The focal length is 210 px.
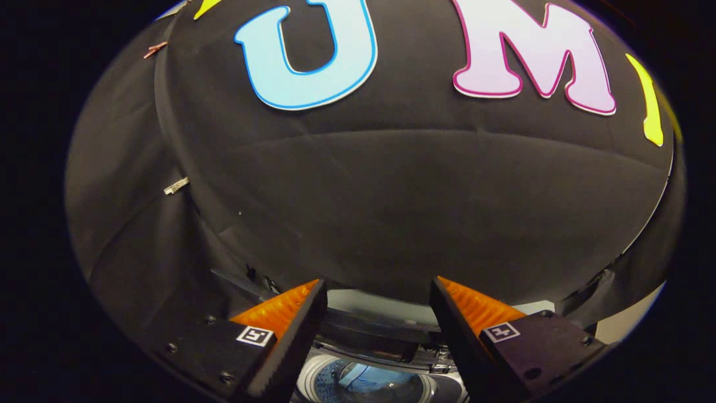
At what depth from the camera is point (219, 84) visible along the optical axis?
0.374m

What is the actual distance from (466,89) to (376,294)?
778mm

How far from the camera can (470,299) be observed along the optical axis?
100 millimetres

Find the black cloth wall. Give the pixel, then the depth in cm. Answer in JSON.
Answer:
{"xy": [399, 204], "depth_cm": 44.0}

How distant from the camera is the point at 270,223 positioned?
64.3 centimetres

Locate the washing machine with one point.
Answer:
(373, 383)

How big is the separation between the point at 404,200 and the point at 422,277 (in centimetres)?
31.9

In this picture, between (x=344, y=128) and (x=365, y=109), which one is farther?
(x=344, y=128)

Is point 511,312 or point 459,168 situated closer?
point 511,312

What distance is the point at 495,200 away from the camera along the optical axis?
35.7 cm

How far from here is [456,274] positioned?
20.96 inches

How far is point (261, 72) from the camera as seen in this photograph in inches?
13.09

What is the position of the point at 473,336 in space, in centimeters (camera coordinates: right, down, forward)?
(5.0, 7.0, 6.7)

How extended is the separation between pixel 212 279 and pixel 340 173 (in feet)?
2.884

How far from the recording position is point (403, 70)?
0.271m

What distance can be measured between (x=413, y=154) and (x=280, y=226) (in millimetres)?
470

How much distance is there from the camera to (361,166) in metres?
0.411

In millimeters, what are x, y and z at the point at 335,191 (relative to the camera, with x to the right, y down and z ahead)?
(-49, -26, 472)

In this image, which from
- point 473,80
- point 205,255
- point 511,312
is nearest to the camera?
point 511,312
